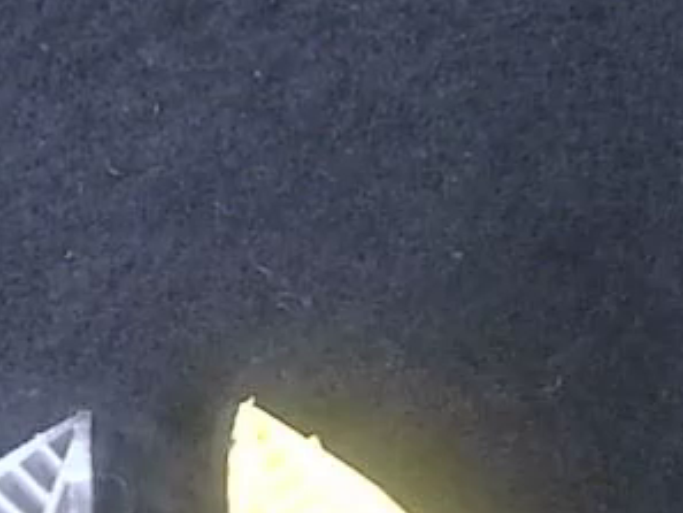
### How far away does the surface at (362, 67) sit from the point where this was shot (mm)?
156 mm or so.

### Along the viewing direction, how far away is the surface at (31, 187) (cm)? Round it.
Maybe 14 cm.

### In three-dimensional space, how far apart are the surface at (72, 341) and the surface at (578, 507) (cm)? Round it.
Best guess: 8 cm.

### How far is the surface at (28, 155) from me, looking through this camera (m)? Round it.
Estimated at 0.14 m.

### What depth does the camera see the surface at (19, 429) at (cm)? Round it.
I'd estimate 14 cm.

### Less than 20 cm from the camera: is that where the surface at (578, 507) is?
Yes

